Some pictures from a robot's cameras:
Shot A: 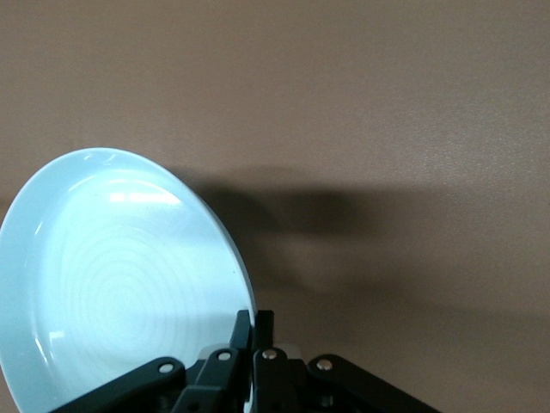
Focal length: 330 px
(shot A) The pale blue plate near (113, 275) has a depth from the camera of 192 mm.
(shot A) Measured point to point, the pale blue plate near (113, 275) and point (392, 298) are 168 mm apart.
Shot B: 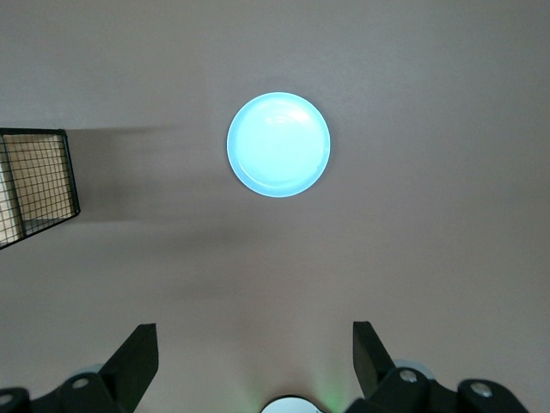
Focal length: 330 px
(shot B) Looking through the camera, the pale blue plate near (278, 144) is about 612 mm away.
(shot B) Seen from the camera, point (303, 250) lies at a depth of 662 mm.
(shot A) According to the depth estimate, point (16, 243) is 196 mm from the camera.
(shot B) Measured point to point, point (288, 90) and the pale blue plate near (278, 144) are 95 mm apart.
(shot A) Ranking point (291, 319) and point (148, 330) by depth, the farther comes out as point (291, 319).
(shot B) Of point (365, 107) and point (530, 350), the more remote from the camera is point (530, 350).
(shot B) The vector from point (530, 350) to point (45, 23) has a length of 1151 mm.
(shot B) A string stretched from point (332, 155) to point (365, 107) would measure 105 mm.
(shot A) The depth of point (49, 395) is 195 mm.
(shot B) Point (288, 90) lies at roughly 594 mm from the camera.
